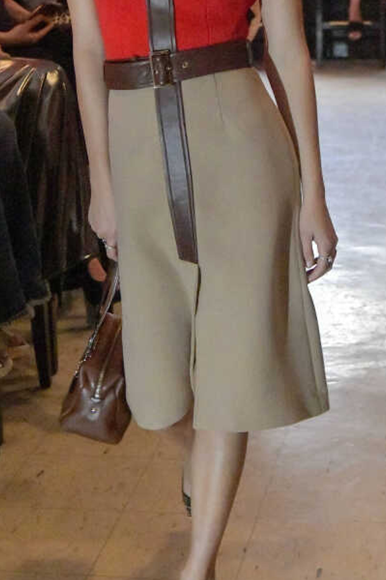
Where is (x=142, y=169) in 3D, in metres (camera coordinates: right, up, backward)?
(-0.08, 0.19, -2.02)

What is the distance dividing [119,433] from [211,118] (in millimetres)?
607

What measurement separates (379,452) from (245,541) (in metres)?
0.49

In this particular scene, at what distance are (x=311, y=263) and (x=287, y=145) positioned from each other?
216mm

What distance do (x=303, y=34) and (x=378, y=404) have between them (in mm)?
1343

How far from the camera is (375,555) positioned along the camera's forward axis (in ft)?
8.21

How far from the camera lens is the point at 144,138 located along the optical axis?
2.00 meters

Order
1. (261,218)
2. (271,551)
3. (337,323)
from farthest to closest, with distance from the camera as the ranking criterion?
(337,323) > (271,551) > (261,218)

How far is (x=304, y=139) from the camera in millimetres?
2090

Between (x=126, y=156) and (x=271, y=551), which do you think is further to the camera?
(x=271, y=551)

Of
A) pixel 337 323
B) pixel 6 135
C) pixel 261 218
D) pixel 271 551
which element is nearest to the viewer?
pixel 261 218

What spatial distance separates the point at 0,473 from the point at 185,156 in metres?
1.19

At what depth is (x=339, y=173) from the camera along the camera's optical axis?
18.0ft

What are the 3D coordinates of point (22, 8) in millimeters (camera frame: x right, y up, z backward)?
(-542, 892, -4106)

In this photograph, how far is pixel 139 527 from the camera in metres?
2.65

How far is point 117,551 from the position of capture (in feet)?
8.41

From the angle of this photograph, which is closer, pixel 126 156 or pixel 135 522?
pixel 126 156

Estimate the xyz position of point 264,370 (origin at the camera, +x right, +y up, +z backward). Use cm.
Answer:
(11, -12, -206)

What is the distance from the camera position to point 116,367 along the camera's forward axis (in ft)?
7.39

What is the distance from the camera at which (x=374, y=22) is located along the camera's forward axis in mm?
8629

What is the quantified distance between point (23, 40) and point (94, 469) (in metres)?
1.47

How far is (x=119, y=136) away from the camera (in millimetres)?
2043

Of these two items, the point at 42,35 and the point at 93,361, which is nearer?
the point at 93,361
